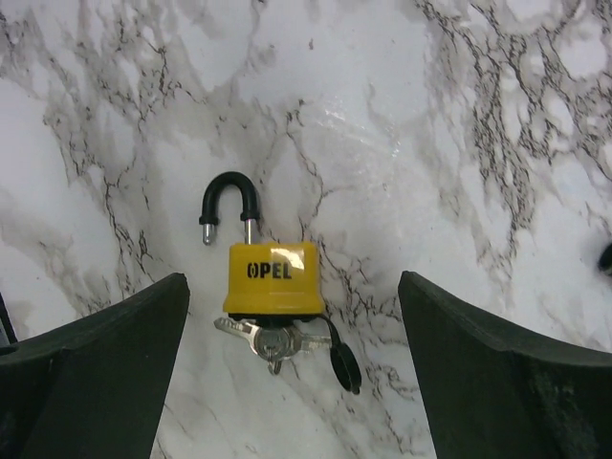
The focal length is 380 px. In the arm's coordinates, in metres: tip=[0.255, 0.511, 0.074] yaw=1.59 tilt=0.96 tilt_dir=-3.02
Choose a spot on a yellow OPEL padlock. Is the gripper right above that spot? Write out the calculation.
Yellow OPEL padlock: at (273, 289)
Going straight down, the gripper lands at: (304, 278)
Offset right in the image: about -0.015 m
Offset up in the image: about -0.006 m
Image right, in the arm's axes = (cos(yaw), sin(yaw)) = (cos(1.59), sin(1.59)) = (-0.019, 1.000)
Image up, in the arm's axes = (-sin(yaw), cos(yaw)) = (-1.000, -0.019)
Move = offset right * image right + offset up * image up = -0.015 * (-0.019, 1.000) + (-0.006) * (-1.000, -0.019) = (0.006, -0.015) m
New position = tip + move = (0.255, 0.511) + (0.006, -0.015) = (0.261, 0.496) m
Length of the move = sqrt(0.006^2 + (-0.015)^2) = 0.016 m
Lined up (within 0.02 m)? 0.016 < 0.02, so yes
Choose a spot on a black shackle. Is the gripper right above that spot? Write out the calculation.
Black shackle: at (208, 219)
Going straight down, the gripper lands at: (304, 278)
Offset right in the image: about -0.056 m
Offset up in the image: about 0.031 m
Image right, in the arm's axes = (cos(yaw), sin(yaw)) = (cos(1.59), sin(1.59)) = (-0.019, 1.000)
Image up, in the arm's axes = (-sin(yaw), cos(yaw)) = (-1.000, -0.019)
Move = offset right * image right + offset up * image up = -0.056 * (-0.019, 1.000) + 0.031 * (-1.000, -0.019) = (-0.030, -0.057) m
New position = tip + move = (0.255, 0.511) + (-0.030, -0.057) = (0.225, 0.454) m
Length of the move = sqrt((-0.030)^2 + (-0.057)^2) = 0.064 m
Lined up (within 0.02 m)? 0.064 >= 0.02, so no
